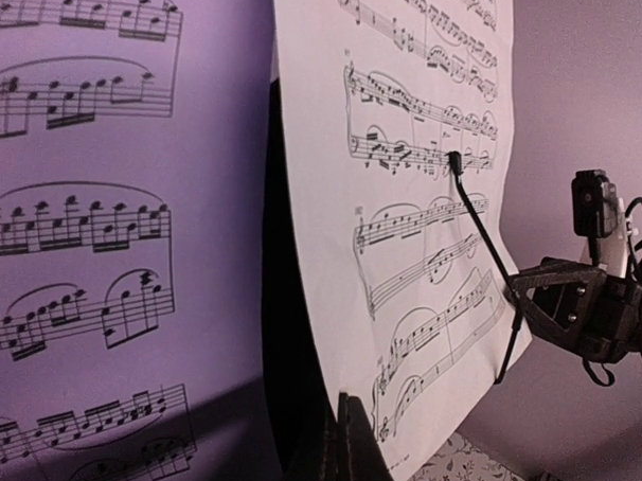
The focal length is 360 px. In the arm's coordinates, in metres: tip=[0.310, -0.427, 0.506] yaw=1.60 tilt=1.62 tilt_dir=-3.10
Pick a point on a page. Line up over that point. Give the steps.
Page: at (396, 64)
Where the gripper would land: (337, 411)
Error right in the image ≈ -0.004 m
Error up in the image ≈ 0.069 m
Image right, in the arm's axes = (cos(yaw), sin(yaw)) = (cos(1.60), sin(1.60)) = (-0.029, 1.000)
Image up, in the arm's axes = (-sin(yaw), cos(yaw)) = (-1.000, -0.029)
Move = error right · image right + error up · image up = -0.004 · (-0.029, 1.000) + 0.069 · (-1.000, -0.029) = (-0.069, -0.006) m
New position = tip + move = (0.310, -0.427) + (-0.069, -0.006) = (0.241, -0.433) m
Length of the move = √((-0.069)² + (-0.006)²) = 0.069 m
Lined up before the move (within 0.02 m)? 0.069 ≥ 0.02, so no
